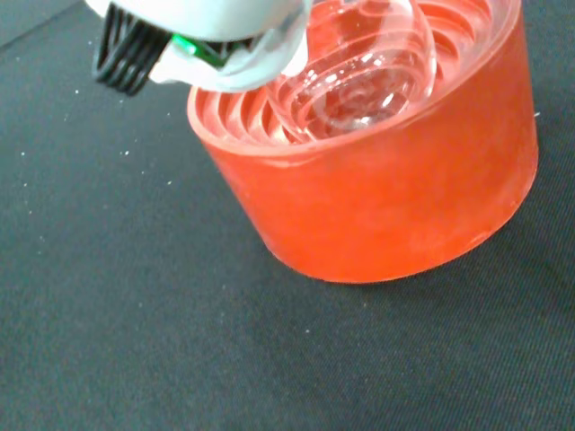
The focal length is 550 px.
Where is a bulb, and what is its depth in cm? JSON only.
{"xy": [370, 67], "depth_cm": 15.3}
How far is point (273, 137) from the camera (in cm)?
16.4
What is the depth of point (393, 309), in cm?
14.6
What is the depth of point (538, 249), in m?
0.14
